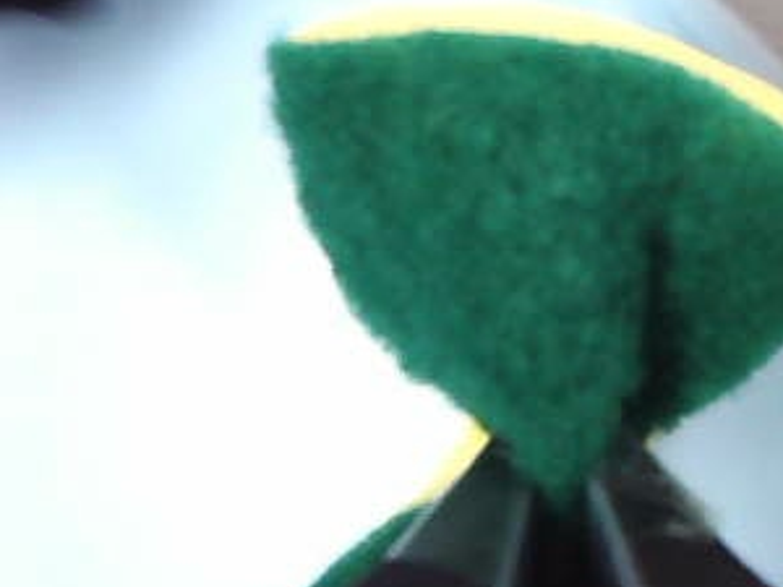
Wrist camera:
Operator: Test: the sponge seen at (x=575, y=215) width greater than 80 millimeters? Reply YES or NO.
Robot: NO.
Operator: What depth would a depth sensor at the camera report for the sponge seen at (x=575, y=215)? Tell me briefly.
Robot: It's 125 millimeters away.
